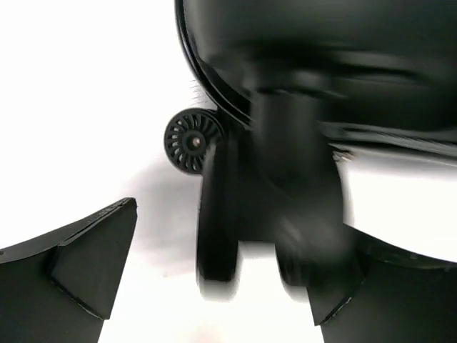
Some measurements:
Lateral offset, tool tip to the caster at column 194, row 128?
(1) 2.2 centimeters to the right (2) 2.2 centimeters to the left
2
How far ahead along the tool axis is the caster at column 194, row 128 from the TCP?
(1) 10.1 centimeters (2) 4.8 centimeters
1
